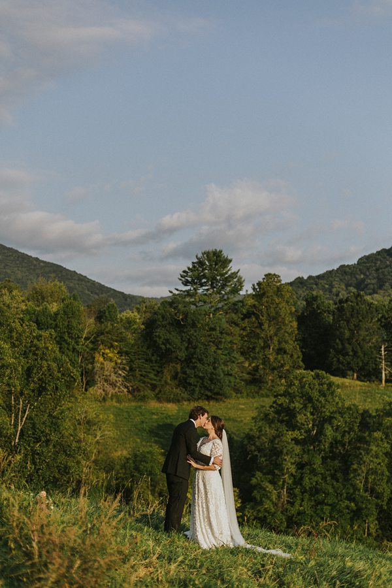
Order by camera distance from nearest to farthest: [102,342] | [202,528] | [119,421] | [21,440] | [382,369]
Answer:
[202,528], [21,440], [119,421], [102,342], [382,369]

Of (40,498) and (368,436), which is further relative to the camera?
(368,436)

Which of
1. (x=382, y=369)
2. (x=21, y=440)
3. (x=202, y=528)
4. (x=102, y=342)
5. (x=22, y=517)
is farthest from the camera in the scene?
(x=382, y=369)

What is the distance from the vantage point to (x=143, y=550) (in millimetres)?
6242

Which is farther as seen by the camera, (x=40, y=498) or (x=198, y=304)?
(x=198, y=304)

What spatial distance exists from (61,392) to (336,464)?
14009 mm

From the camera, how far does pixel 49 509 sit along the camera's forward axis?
688 cm

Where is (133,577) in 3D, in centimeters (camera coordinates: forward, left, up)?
(512, 58, -264)

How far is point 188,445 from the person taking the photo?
26.5ft

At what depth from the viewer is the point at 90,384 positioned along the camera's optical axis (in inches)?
2004

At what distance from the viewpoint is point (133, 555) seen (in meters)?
5.89

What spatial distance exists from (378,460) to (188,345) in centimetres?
2931

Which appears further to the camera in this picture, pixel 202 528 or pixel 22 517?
pixel 202 528

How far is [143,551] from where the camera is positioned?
20.6ft

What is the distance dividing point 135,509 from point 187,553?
1435mm

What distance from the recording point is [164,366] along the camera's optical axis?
53.9 meters

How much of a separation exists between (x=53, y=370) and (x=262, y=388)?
35.2 metres

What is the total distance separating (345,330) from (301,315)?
8.22 meters

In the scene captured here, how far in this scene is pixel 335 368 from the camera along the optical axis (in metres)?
64.6

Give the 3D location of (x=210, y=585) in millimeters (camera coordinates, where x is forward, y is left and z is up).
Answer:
(5660, -151, -2991)

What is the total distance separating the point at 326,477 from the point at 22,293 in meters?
61.8

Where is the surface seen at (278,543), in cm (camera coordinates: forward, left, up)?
(841, -126, -381)

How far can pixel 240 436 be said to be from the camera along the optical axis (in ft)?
125
